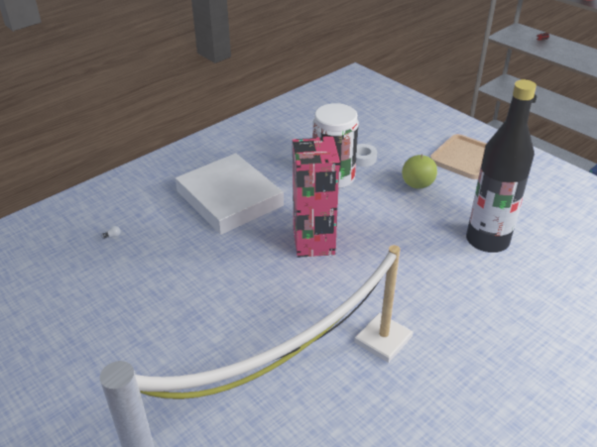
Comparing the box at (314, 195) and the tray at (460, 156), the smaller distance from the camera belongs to the box.
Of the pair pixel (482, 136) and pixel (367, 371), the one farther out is pixel (482, 136).
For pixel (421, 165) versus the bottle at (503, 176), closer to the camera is the bottle at (503, 176).
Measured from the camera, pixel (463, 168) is 1348 mm away.
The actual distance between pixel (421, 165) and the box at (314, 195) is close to 290 mm.
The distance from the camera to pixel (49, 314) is 1051 mm.
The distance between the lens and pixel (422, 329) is 1029 mm.
